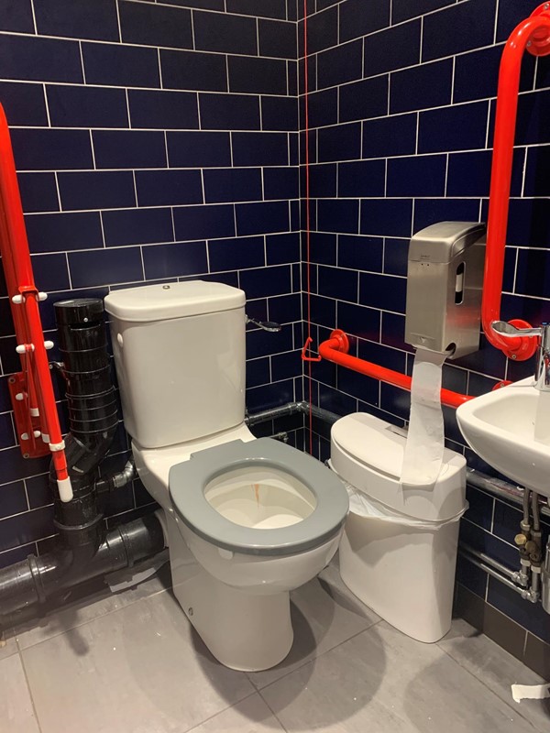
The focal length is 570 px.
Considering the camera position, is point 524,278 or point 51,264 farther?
point 51,264

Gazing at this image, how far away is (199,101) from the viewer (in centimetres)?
171

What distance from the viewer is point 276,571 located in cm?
126

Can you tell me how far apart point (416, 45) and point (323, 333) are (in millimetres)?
925

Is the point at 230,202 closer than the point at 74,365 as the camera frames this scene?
No

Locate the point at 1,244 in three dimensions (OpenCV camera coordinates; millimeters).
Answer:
(-693, -310, 1439)

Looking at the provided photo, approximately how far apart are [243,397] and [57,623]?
0.88m

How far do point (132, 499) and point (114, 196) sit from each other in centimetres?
97

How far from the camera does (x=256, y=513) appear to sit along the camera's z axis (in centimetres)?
164

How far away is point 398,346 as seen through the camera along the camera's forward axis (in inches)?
67.7

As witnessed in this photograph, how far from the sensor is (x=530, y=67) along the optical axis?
1.22 m

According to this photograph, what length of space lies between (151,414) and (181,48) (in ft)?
3.49

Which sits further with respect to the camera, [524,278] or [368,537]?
[368,537]

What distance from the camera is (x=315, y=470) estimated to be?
1.50 meters

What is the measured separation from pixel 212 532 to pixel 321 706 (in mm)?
558

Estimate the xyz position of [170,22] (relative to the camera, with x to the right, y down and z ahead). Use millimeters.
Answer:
(-295, -976, 1613)

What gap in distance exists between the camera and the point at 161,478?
1.55 metres

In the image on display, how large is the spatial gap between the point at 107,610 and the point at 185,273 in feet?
3.53

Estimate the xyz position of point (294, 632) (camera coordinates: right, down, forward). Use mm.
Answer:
(57, 770, 1646)

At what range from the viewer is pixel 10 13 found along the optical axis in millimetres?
1407

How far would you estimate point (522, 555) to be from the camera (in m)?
1.39
